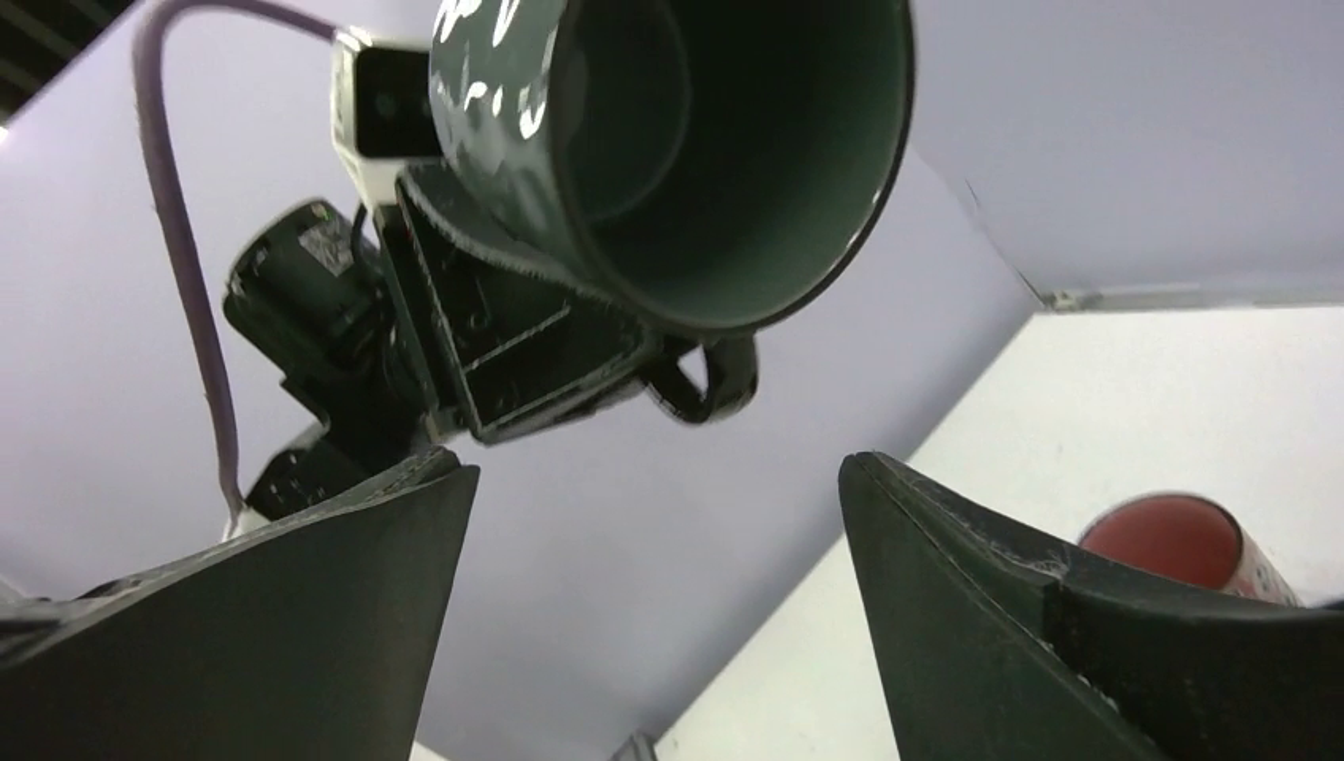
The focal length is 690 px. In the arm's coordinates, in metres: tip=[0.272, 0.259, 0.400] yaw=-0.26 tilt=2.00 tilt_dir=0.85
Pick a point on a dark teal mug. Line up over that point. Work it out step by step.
Dark teal mug: pixel (674, 133)
Going straight down, the gripper lands: below the picture
Offset right in the picture ~ 0.056 m
Offset up in the picture ~ 0.088 m
Picture right, in the arm's axes = (cos(yaw), sin(yaw)) = (cos(-0.26), sin(-0.26)) = (0.966, -0.257)
Picture up, in the arm's axes = (-sin(yaw), cos(yaw)) = (0.257, 0.966)
Move = offset right * picture right + offset up * picture up = 0.056 * (0.966, -0.257) + 0.088 * (0.257, 0.966) = (0.077, 0.071) m
New position = tip + move = (0.272, 0.259) + (0.077, 0.071) = (0.349, 0.330) m
Length of the move = sqrt(0.077**2 + 0.071**2) = 0.105 m
Lined up to begin with (within 0.02 m)? 0.105 >= 0.02, so no
